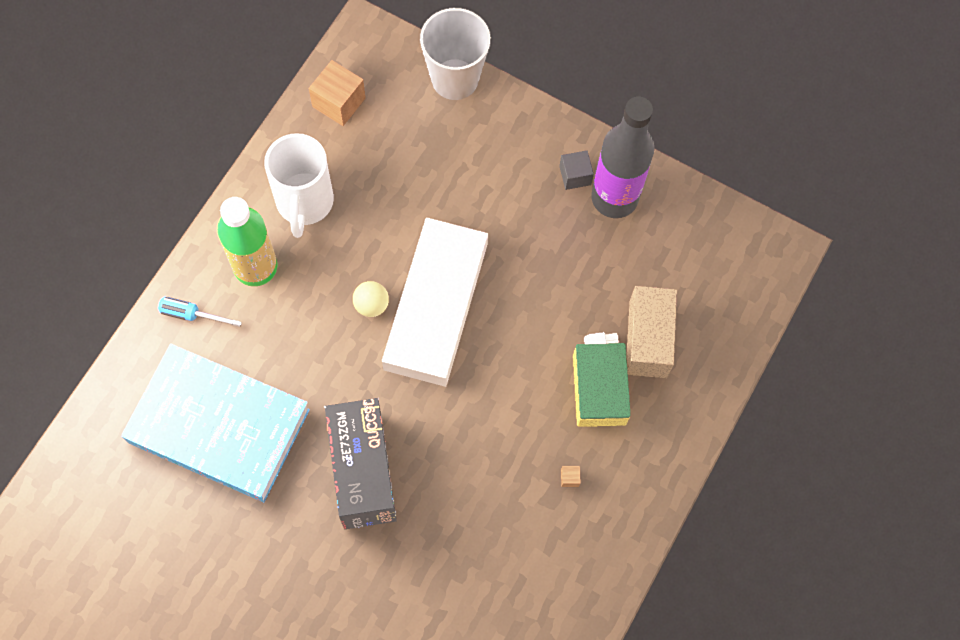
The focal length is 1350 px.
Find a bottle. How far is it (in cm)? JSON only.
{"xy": [246, 243], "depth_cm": 153.4}
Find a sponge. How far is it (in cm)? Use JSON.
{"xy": [601, 384], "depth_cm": 157.6}
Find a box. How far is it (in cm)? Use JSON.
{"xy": [651, 331], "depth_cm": 158.3}
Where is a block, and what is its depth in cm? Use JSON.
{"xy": [570, 476], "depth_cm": 156.0}
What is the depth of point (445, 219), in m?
1.685
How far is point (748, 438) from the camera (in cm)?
248.2
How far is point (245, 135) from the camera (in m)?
2.666
